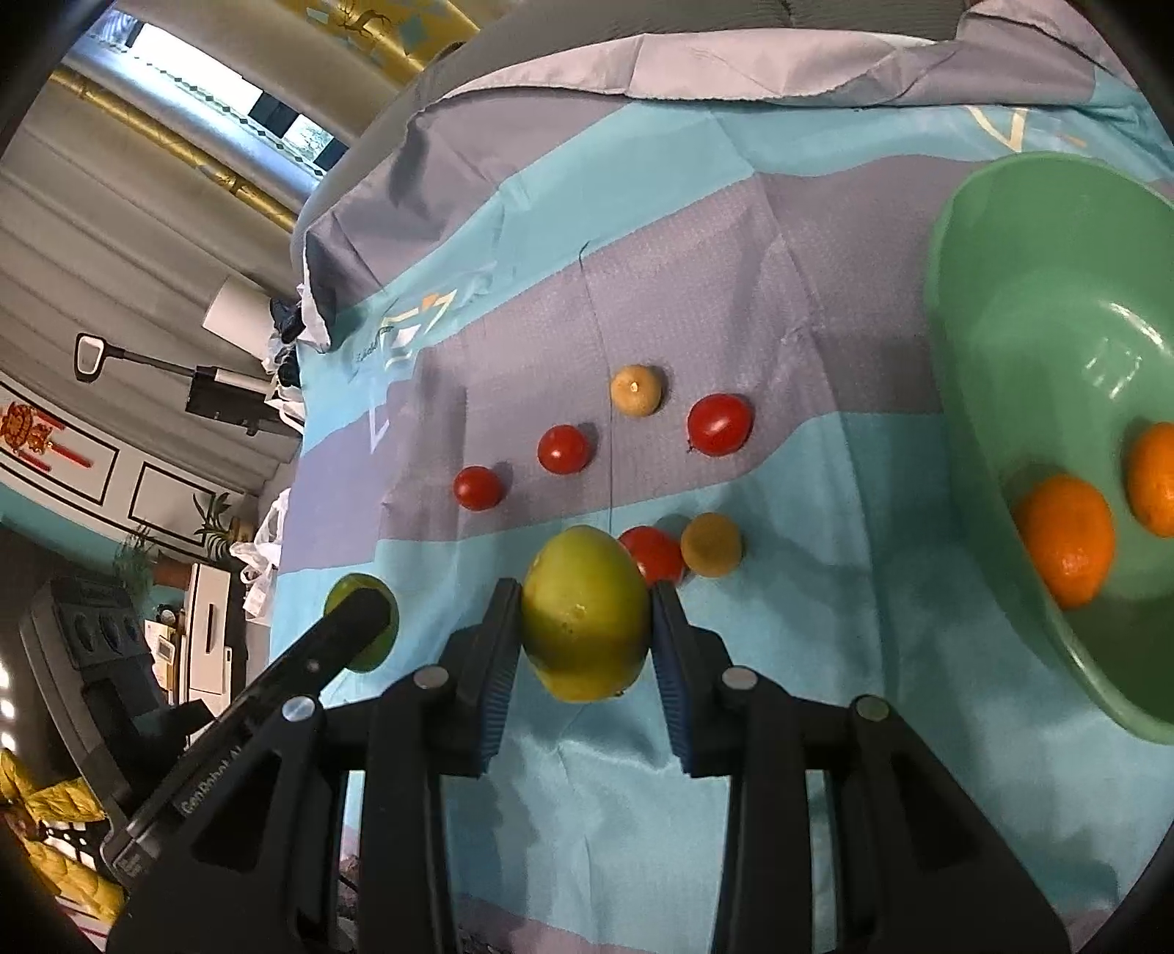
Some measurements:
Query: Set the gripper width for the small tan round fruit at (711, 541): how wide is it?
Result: 1 inch.
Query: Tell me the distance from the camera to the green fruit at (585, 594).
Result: 4 inches.
